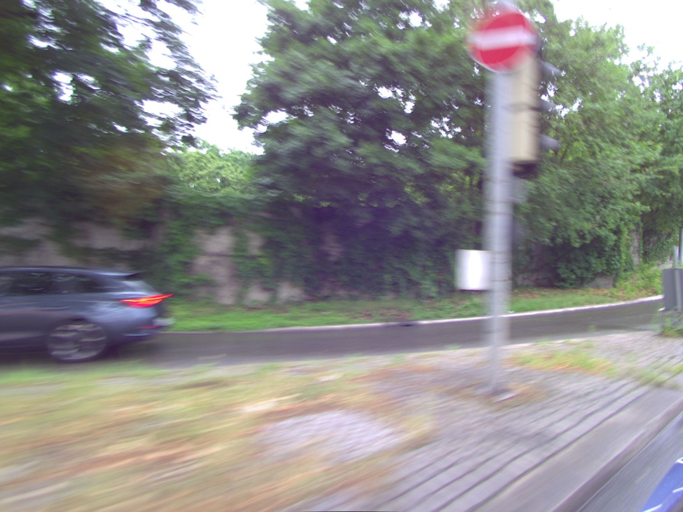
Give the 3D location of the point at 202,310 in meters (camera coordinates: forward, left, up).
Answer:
(11.01, 3.57, -1.36)

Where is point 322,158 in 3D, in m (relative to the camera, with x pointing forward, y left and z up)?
(10.30, 0.46, 2.28)

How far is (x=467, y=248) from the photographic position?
4421 millimetres

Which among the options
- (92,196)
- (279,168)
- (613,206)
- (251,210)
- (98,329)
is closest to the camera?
(98,329)

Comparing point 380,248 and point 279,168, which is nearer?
point 279,168

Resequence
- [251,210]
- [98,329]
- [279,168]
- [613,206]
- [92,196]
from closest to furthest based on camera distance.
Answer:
[98,329], [279,168], [251,210], [92,196], [613,206]

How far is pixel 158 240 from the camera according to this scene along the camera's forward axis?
12.5 metres

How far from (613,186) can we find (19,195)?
2029 cm

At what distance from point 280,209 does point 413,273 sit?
14.4ft

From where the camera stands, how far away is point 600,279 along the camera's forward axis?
1800 cm

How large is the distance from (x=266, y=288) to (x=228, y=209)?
239cm

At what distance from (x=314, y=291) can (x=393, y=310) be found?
9.64 ft

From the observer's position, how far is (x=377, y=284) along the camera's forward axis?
13064 mm

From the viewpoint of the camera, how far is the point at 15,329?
637 cm

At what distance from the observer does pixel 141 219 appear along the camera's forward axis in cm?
1263

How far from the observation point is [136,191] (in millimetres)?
12184

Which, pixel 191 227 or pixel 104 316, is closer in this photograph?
pixel 104 316

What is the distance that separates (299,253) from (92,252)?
6755 mm

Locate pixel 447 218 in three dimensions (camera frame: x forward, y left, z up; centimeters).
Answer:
(1137, -287, 98)

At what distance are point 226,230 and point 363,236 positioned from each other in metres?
4.06

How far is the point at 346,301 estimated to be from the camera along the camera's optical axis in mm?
12541

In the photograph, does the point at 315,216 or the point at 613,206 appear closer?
the point at 315,216

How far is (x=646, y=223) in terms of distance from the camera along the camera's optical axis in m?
26.7
